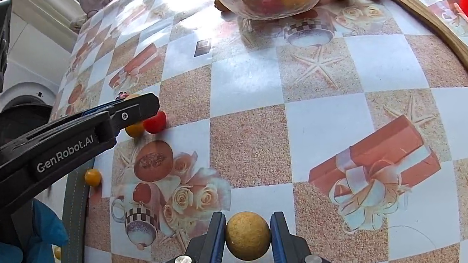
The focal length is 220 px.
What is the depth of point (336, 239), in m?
0.134
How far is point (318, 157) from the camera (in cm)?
15.1
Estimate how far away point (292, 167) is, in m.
0.156
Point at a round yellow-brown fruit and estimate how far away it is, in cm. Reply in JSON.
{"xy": [247, 235], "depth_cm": 10.5}
